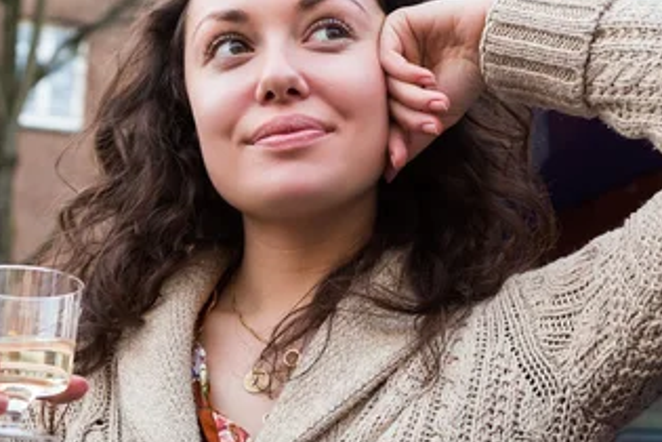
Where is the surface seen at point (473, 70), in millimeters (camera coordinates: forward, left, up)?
(1784, -223, 234)

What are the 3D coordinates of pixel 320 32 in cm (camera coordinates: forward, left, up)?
(179, 2, 29)

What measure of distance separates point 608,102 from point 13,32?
9.84m

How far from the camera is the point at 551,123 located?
2355 mm

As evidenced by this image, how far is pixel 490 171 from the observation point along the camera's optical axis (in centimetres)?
206

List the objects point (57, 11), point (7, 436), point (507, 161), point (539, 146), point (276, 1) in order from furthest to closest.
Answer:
point (57, 11)
point (539, 146)
point (507, 161)
point (276, 1)
point (7, 436)

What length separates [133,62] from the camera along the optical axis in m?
2.30

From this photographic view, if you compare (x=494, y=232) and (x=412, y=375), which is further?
(x=494, y=232)

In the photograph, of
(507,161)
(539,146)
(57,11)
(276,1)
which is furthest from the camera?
(57,11)

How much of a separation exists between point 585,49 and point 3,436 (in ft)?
2.89

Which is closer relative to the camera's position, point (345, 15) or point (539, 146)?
point (345, 15)

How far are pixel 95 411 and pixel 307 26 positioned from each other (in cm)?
66

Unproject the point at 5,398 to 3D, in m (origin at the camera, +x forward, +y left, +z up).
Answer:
(1.38, 0.38, -0.21)

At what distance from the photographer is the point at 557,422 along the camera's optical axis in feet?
4.76

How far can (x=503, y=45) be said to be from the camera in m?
1.61

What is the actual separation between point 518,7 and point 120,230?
870 mm

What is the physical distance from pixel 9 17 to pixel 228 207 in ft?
30.0

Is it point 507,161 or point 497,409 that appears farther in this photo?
point 507,161

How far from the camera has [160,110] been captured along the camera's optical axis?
2228 mm

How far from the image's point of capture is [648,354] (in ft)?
4.59

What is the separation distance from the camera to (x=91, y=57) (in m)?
14.3

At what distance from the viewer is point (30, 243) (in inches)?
763

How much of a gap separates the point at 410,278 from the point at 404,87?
0.30 metres
